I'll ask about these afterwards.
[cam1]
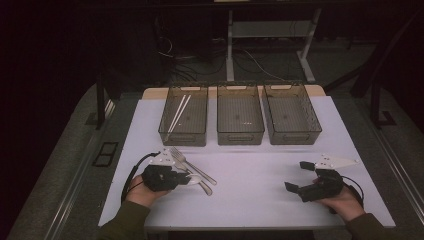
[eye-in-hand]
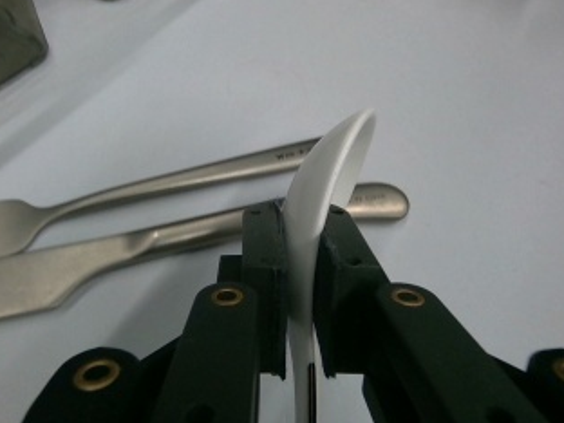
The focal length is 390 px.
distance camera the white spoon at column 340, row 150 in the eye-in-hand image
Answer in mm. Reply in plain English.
Looking through the camera, the white spoon at column 340, row 150 in the eye-in-hand image is about 99 mm away.

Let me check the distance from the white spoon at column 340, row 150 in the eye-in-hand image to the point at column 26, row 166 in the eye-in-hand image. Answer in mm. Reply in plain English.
From the white spoon at column 340, row 150 in the eye-in-hand image to the point at column 26, row 166 in the eye-in-hand image it is 126 mm.

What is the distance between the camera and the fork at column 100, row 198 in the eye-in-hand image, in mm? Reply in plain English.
The picture puts the fork at column 100, row 198 in the eye-in-hand image at a depth of 146 mm.

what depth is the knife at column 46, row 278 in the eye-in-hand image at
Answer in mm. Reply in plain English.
Along the camera's viewing axis, the knife at column 46, row 278 in the eye-in-hand image is 127 mm out.

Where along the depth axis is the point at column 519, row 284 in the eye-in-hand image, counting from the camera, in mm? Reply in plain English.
The camera sees the point at column 519, row 284 in the eye-in-hand image at a depth of 170 mm.

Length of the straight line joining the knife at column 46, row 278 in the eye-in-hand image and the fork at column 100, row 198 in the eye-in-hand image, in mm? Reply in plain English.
The distance of the knife at column 46, row 278 in the eye-in-hand image from the fork at column 100, row 198 in the eye-in-hand image is about 35 mm.

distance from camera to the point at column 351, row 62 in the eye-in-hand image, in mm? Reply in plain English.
The camera is separated from the point at column 351, row 62 in the eye-in-hand image by 214 mm.

